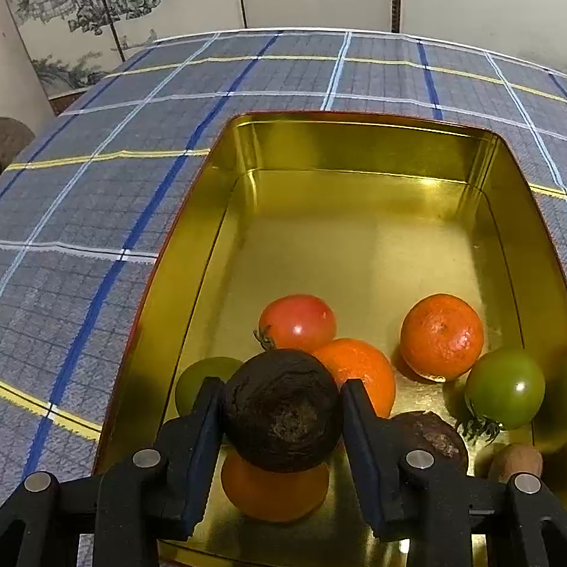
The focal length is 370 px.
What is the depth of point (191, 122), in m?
0.315
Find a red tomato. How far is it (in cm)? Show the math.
Location: (301, 322)
Opposite edges: (259, 319), (336, 325)
Size in the image = sqrt((336 - 259)**2 + (325 - 319)**2) = 77 px
Real size ~ 3.4 cm
Depth = focal length * real size / size in the image = 370 * 3.4 / 77 = 16.3 cm
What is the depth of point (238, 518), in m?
0.134
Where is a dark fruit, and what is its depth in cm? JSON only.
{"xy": [284, 412], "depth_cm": 10.2}
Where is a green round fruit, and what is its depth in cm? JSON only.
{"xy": [213, 366], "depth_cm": 14.2}
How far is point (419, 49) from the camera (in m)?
0.397
